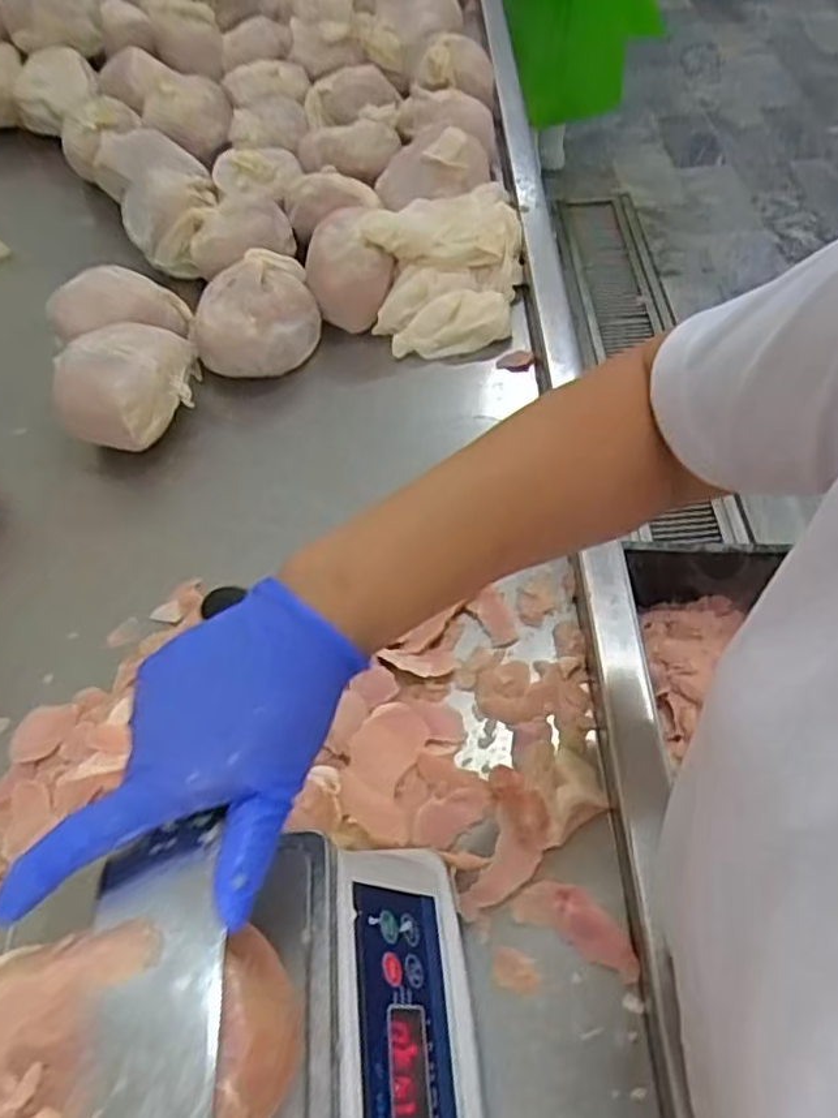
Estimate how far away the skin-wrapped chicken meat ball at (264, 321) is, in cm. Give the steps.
Edges: (193, 318), (322, 319)
Physical span ≈ 14.3 cm
Span in the image = sqrt((322 - 193)^2 + (319 - 318)^2) = 129 px
Focal length ≈ 780 px
Distance = focal length * physical span / span in the image = 780 * 14.3 / 129 = 86.5 cm
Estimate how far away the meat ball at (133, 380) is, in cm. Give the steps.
Edges: (52, 373), (198, 373)
Physical span ≈ 15.1 cm
Span in the image = 198 - 52 = 146 px
Distance = focal length * physical span / span in the image = 780 * 15.1 / 146 = 80.7 cm
